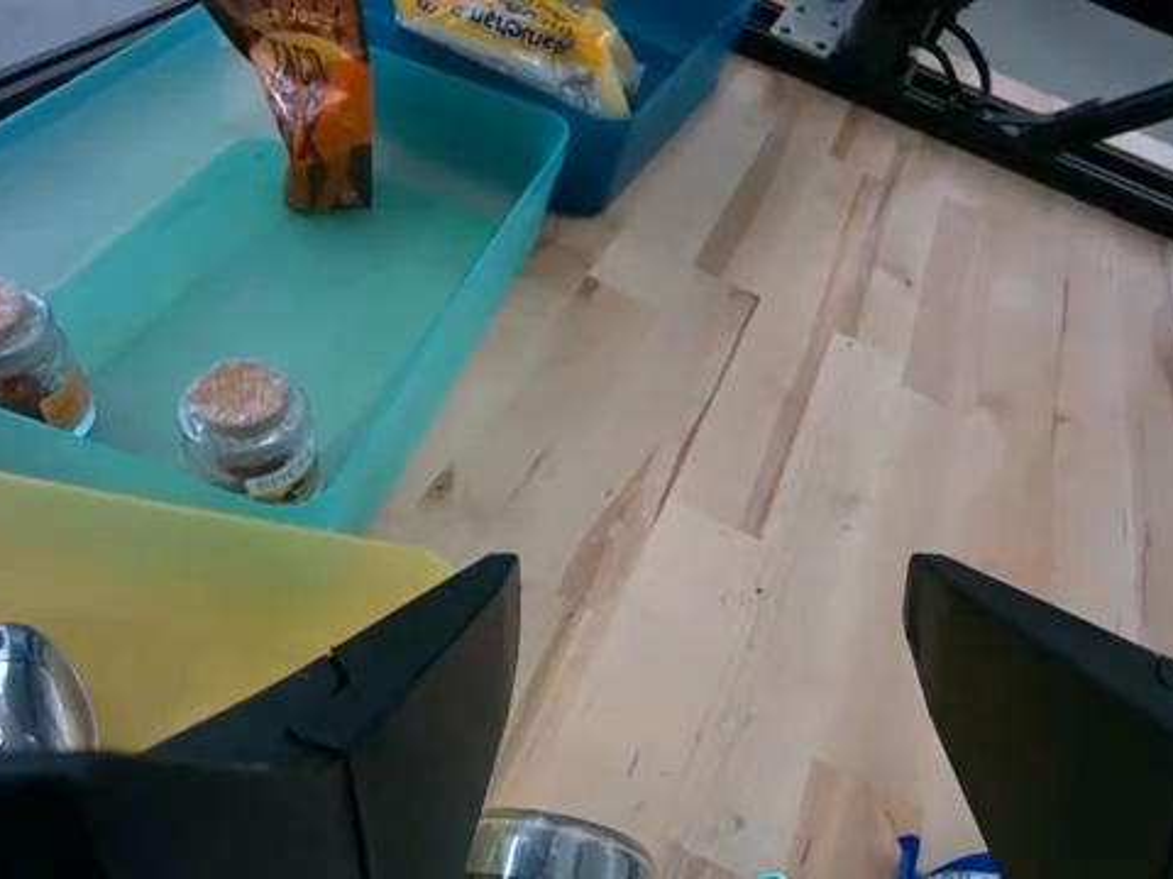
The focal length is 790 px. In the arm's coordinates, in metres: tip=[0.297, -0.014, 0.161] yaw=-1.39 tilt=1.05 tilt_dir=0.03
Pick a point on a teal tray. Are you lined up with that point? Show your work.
Teal tray: pixel (106, 198)
Going straight down, the gripper lands at: (570, 817)
Gap right in the picture ~ -0.225 m
Gap up in the picture ~ 0.263 m
Picture right, in the arm's axes = (cos(yaw), sin(yaw)) = (cos(-1.39), sin(-1.39)) = (0.180, -0.984)
Picture up, in the arm's axes = (-sin(yaw), cos(yaw)) = (0.984, 0.180)
Move = gap right * picture right + gap up * picture up = -0.225 * (0.180, -0.984) + 0.263 * (0.984, 0.180) = (0.218, 0.269) m
New position = tip + move = (0.297, -0.014) + (0.218, 0.269) = (0.515, 0.255) m
Length of the move = sqrt(0.218**2 + 0.269**2) = 0.346 m
Lined up (within 0.02 m)? 0.346 >= 0.02, so no
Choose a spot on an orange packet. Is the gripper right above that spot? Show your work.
Orange packet: pixel (301, 40)
Going straight down, the gripper lands at: (570, 817)
Gap right in the picture ~ -0.144 m
Gap up in the picture ~ 0.306 m
Picture right, in the arm's axes = (cos(yaw), sin(yaw)) = (cos(-1.39), sin(-1.39)) = (0.180, -0.984)
Picture up, in the arm's axes = (-sin(yaw), cos(yaw)) = (0.984, 0.180)
Move = gap right * picture right + gap up * picture up = -0.144 * (0.180, -0.984) + 0.306 * (0.984, 0.180) = (0.275, 0.197) m
New position = tip + move = (0.297, -0.014) + (0.275, 0.197) = (0.572, 0.183) m
Length of the move = sqrt(0.275**2 + 0.197**2) = 0.338 m
Lined up (within 0.02 m)? 0.338 >= 0.02, so no
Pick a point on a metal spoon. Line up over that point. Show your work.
Metal spoon: pixel (8, 706)
Going straight down, the gripper lands at: (570, 817)
Gap right in the picture ~ -0.153 m
Gap up in the picture ~ 0.026 m
Picture right, in the arm's axes = (cos(yaw), sin(yaw)) = (cos(-1.39), sin(-1.39)) = (0.180, -0.984)
Picture up, in the arm's axes = (-sin(yaw), cos(yaw)) = (0.984, 0.180)
Move = gap right * picture right + gap up * picture up = -0.153 * (0.180, -0.984) + 0.026 * (0.984, 0.180) = (-0.002, 0.155) m
New position = tip + move = (0.297, -0.014) + (-0.002, 0.155) = (0.295, 0.141) m
Length of the move = sqrt((-0.002)**2 + 0.155**2) = 0.155 m
Lined up already (within 0.02 m)? 0.155 >= 0.02, so no
